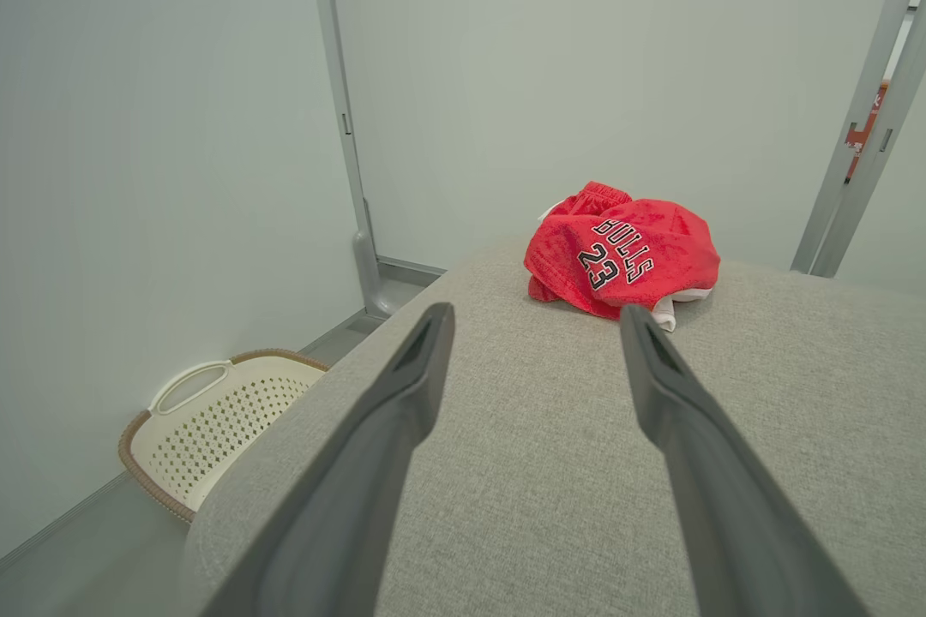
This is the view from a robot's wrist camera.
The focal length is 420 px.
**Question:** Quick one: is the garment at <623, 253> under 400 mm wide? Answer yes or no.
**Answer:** Yes.

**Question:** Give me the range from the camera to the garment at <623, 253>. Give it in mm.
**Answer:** About 367 mm.

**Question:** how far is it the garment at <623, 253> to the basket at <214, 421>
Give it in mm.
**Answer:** About 667 mm.

